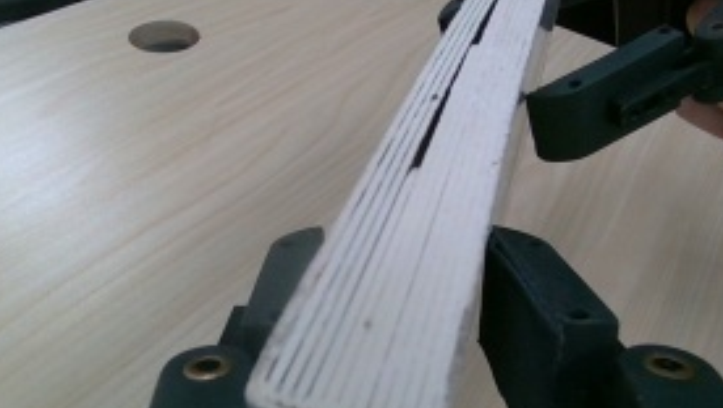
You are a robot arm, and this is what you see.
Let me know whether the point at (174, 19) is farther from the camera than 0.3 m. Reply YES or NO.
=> YES
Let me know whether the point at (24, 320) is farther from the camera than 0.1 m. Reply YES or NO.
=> YES
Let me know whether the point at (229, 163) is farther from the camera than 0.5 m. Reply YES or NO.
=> NO
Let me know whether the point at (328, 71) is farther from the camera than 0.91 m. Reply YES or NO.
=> NO
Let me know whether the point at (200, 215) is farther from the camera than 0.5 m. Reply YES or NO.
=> NO
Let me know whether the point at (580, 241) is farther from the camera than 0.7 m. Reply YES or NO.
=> NO
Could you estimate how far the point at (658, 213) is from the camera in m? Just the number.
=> 0.325
